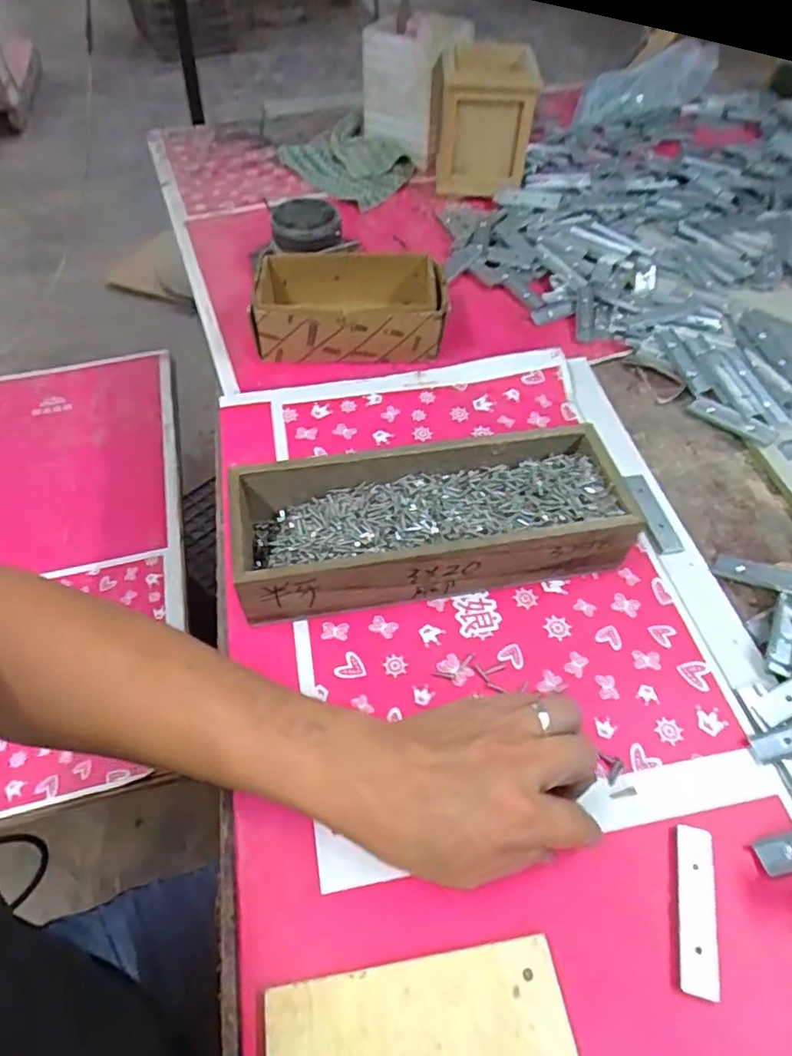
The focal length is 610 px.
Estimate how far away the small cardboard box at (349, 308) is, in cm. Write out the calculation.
Edge pixels: (251, 307), (448, 307)
True size ≈ 20.2 cm
Size in the image = 448 - 251 = 197 px
Distance from the camera = focal length · true size / size in the image = 610 · 20.2 / 197 = 62.5 cm
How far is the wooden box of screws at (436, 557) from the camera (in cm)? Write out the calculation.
Edge pixels: (232, 560), (637, 502)
True size ≈ 30.3 cm
Size in the image = √((637 - 232)² + (560 - 502)²) = 409 px
Distance from the camera = focal length · true size / size in the image = 610 · 30.3 / 409 = 45.2 cm
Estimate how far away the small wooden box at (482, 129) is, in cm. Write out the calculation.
Edge pixels: (494, 41), (483, 198)
True size ≈ 20.0 cm
Size in the image = √((494 - 483)² + (198 - 41)²) = 157 px
Distance from the camera = focal length · true size / size in the image = 610 · 20.0 / 157 = 77.7 cm
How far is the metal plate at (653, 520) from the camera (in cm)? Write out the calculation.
Edge pixels: (632, 475), (672, 554)
True size ≈ 7.3 cm
Size in the image = √((672 - 632)² + (554 - 475)²) = 89 px
Distance from the camera = focal length · true size / size in the image = 610 · 7.3 / 89 = 50.0 cm
